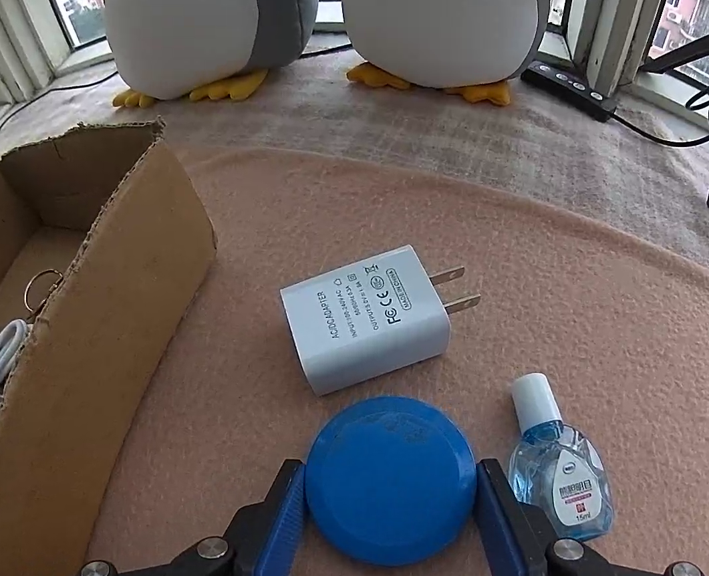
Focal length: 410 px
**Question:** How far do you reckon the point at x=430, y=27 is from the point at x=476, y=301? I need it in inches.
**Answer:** 6.5 inches.

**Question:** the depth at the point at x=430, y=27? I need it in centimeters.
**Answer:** 19.7 centimeters.

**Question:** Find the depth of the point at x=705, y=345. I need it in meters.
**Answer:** 0.127 meters.

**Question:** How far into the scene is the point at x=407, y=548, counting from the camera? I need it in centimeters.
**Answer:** 9.2 centimeters.

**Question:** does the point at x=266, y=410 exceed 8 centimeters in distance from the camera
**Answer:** Yes.

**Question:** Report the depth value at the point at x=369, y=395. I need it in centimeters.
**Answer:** 13.2 centimeters.

